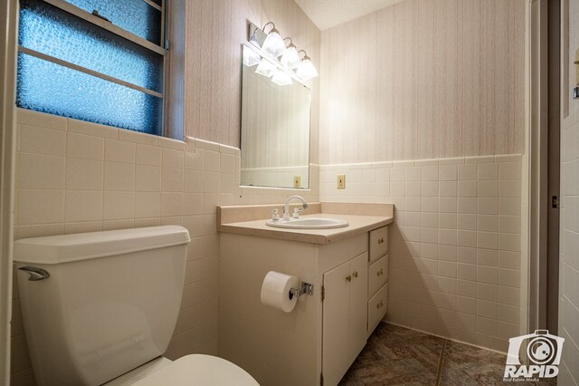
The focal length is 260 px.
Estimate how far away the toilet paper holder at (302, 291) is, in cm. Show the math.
Endpoints: (288, 291), (313, 288)
Real span: about 10.4 cm
Apparent span = sqrt((313 - 288)^2 + (291 - 288)^2) = 25 px
Distance = focal length * real span / apparent span = 260 * 10.4 / 25 = 108.2 cm
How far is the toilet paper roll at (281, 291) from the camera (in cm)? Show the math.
Endpoints: (261, 287), (298, 296)
Real span: about 15.6 cm
Apparent span = sqrt((298 - 261)^2 + (296 - 287)^2) = 38 px
Distance = focal length * real span / apparent span = 260 * 15.6 / 38 = 106.7 cm
